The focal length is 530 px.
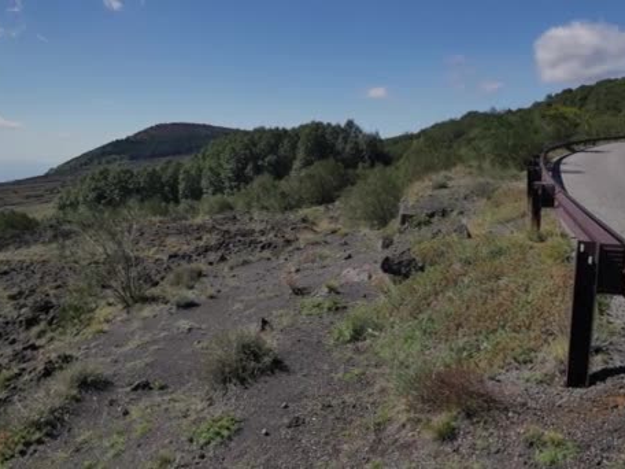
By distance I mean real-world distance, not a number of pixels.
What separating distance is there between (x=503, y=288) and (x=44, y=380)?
10.1 metres

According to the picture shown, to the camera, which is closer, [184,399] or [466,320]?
[466,320]

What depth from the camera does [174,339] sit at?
1215 centimetres

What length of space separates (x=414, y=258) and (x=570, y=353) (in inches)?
241

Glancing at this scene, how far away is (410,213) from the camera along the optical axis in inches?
668

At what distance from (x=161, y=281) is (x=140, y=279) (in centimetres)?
86

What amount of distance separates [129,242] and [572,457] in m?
18.6

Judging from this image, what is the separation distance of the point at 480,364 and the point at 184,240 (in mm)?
29794

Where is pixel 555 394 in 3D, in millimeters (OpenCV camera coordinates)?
(2031, 1333, 4300)

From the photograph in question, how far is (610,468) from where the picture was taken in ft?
10.8

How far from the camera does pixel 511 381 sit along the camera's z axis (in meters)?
4.82

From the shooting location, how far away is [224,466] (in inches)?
233

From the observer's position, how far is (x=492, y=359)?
17.3 feet

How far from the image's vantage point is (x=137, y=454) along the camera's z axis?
7.10 metres

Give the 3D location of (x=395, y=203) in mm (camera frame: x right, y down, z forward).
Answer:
(4163, -1545, 26266)

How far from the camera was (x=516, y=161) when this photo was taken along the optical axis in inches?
866

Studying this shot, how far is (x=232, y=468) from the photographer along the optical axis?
19.1ft

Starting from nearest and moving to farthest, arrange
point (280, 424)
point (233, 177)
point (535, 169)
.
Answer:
point (280, 424) → point (535, 169) → point (233, 177)

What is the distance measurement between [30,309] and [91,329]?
696 cm

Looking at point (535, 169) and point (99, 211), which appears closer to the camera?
point (535, 169)

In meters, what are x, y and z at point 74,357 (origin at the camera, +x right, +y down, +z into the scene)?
(-5.61, 2.90, 12.87)

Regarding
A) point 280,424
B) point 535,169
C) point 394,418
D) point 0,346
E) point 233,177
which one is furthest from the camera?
point 233,177

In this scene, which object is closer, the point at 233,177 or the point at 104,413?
the point at 104,413
